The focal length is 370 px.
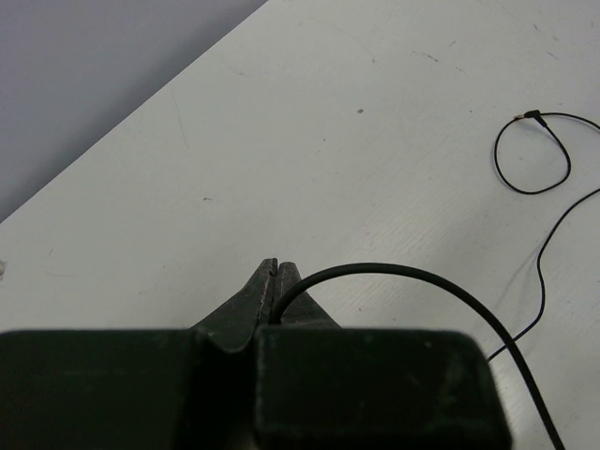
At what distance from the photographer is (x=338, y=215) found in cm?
39.8

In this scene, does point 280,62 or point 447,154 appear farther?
point 280,62

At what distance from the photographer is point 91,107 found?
0.446 m

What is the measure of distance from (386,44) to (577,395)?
16.57 inches

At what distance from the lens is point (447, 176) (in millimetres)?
395

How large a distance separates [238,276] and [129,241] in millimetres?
138

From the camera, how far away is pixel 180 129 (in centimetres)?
45.8

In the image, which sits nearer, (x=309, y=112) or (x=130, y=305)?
(x=130, y=305)

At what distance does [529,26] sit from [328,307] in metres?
0.411

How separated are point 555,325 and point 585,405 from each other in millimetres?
67

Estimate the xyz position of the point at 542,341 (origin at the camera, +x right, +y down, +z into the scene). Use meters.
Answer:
(0.229, 0.104, 0.335)

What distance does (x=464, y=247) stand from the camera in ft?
1.214

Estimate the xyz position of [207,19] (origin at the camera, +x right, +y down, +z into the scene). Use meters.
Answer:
(-0.110, -0.271, 0.472)

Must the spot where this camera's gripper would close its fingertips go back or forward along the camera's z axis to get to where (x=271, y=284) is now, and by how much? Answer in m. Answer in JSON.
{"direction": "back", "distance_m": 0.035}

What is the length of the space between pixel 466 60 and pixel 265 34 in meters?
0.255

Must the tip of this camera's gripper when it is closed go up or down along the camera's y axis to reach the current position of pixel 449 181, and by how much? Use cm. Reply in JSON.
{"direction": "up", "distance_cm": 6.7}

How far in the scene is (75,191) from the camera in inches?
17.78

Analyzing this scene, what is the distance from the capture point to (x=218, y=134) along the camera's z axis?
44.9 centimetres

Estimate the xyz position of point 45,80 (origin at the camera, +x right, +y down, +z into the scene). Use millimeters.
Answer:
(-263, -158, 387)

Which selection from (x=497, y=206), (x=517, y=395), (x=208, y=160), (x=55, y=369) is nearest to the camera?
(x=55, y=369)

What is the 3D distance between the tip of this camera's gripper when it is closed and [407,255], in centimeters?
25.7

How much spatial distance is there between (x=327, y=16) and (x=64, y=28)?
0.309 meters

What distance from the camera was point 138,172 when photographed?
44.8 cm

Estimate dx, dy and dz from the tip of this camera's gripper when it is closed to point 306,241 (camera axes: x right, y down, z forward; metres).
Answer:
(0.019, -0.003, 0.245)

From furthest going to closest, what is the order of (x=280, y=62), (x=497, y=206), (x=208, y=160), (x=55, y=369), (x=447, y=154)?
(x=280, y=62) > (x=208, y=160) > (x=447, y=154) > (x=497, y=206) > (x=55, y=369)

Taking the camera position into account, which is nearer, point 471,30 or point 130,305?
point 130,305

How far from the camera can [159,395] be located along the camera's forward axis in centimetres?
3.2
